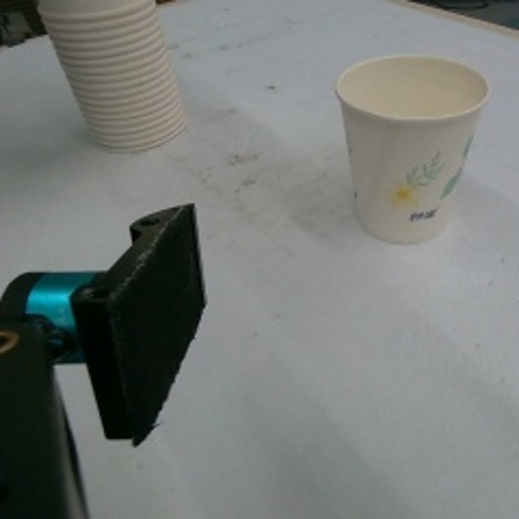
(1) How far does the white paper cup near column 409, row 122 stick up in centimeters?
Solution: 8.0 cm
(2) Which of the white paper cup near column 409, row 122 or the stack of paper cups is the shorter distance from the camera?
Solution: the white paper cup
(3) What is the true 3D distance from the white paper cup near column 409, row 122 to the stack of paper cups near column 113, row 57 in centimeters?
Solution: 21.6 cm
